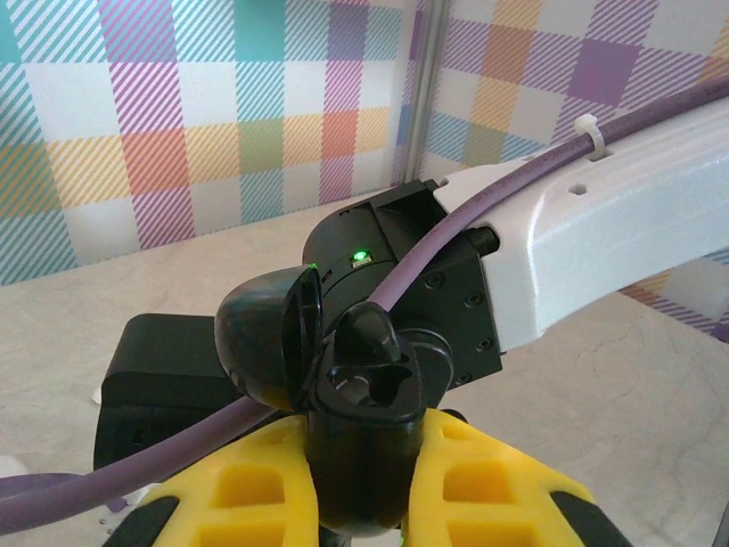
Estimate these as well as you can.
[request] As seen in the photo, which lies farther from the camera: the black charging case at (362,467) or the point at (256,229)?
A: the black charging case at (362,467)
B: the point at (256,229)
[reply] B
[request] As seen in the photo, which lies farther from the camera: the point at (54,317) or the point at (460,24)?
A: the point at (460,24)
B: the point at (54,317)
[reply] A
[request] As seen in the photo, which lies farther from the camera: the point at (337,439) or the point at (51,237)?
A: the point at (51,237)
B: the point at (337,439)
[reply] A
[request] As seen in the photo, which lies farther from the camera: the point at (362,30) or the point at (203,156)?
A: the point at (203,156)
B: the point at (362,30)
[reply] B
